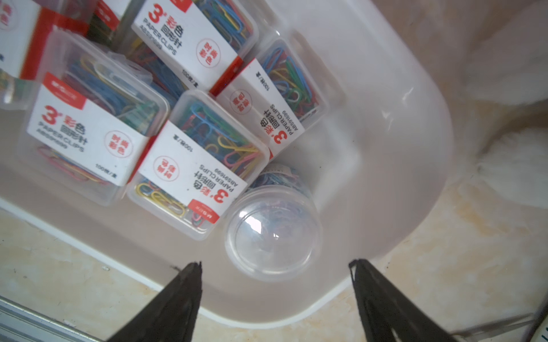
Teleop check — nudging the hand 7 centimeters forward, would it still be short of the paper clips located at <97, 118>? no
In the wrist view, how should the gripper be shifted to sit in line with the paper clips located at <97, 118>? Report lengths in centimetres. To center the paper clips located at <97, 118> on the tool axis, the gripper moves 8.8 centimeters to the left and 6.6 centimeters up.
